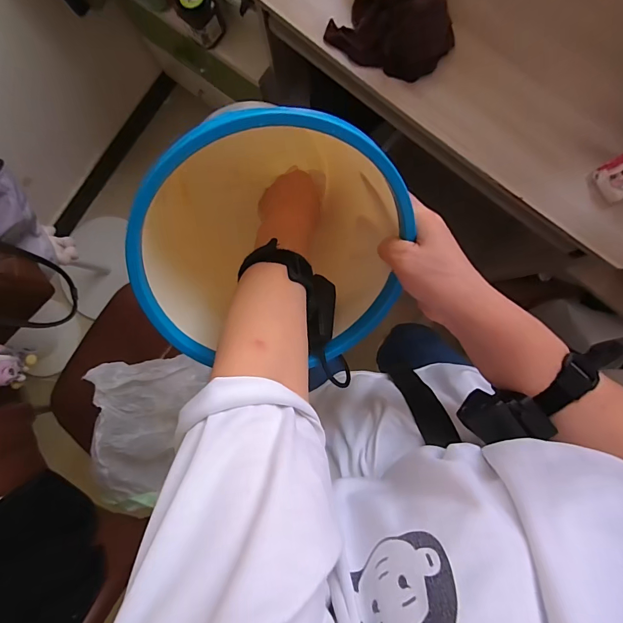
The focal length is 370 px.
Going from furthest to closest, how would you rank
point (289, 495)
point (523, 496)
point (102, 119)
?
point (102, 119), point (523, 496), point (289, 495)

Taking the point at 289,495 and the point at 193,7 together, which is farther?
the point at 193,7

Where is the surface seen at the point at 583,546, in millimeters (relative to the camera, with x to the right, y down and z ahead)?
(117, 102, 170)

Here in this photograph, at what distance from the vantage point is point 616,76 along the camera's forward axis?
0.575 m

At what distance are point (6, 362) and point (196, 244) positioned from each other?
0.607 metres

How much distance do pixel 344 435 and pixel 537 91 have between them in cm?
61.8

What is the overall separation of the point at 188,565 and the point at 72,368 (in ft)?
3.006

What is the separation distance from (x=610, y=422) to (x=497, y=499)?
0.144 m

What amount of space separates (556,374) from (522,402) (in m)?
0.030

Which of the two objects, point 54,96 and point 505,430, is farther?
point 54,96

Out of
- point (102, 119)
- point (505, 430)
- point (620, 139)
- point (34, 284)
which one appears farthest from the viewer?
point (102, 119)

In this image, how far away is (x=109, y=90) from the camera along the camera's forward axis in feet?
4.299

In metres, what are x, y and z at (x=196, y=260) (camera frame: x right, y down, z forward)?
(-0.167, -0.072, 0.528)

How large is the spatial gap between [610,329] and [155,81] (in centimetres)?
160.6

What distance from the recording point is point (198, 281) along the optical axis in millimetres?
536

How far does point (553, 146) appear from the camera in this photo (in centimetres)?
60.9

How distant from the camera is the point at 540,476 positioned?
20.5 centimetres

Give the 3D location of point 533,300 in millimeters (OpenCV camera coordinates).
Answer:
(501, -24, 897)

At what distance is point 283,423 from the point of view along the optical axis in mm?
214

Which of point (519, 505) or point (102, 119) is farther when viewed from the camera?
point (102, 119)

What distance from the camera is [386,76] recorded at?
61.0 cm

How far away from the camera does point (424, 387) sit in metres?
0.430

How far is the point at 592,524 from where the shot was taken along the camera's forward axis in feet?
0.583
